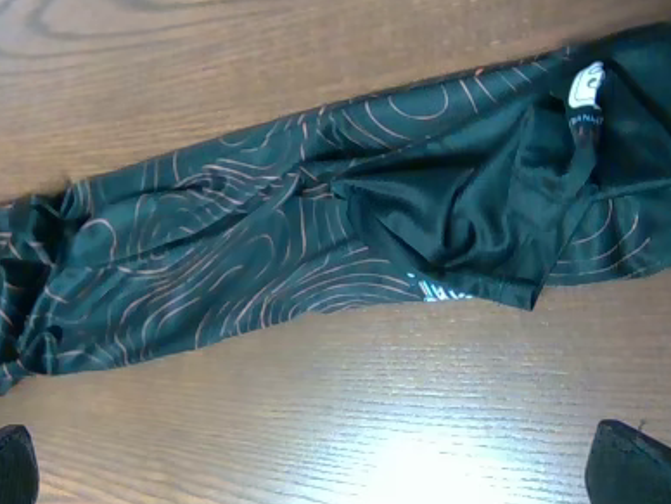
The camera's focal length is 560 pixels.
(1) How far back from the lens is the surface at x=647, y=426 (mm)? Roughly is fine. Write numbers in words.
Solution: two hundred ninety-one millimetres
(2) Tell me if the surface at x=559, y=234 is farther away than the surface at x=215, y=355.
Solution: no
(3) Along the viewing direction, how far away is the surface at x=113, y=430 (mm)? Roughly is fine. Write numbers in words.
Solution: four hundred thirty-seven millimetres
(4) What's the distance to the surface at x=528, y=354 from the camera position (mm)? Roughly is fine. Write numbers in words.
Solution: three hundred seventeen millimetres
